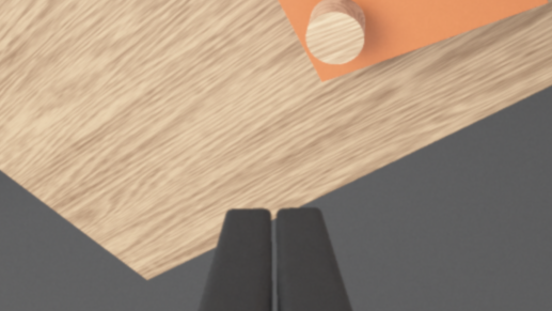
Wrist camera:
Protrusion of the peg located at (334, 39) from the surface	2.3 cm
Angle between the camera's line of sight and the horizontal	48 degrees
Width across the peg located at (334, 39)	3.7 cm
